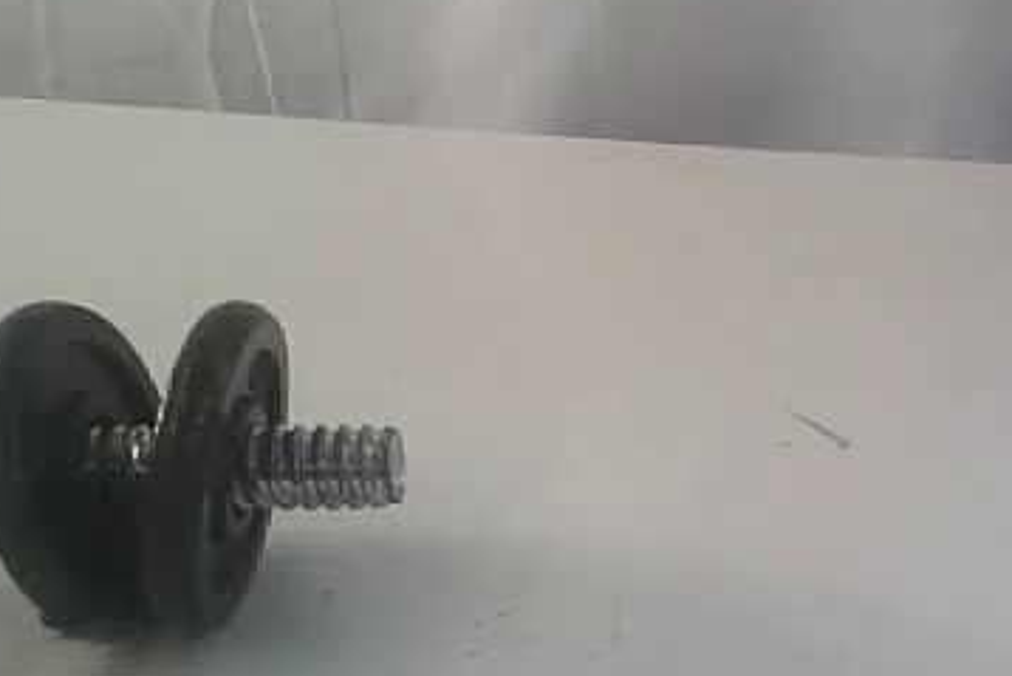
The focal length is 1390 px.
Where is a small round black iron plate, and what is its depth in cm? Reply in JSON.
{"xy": [57, 374], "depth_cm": 35.0}
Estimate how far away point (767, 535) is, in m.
0.431
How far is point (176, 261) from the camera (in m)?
0.594
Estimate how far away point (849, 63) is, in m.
0.667
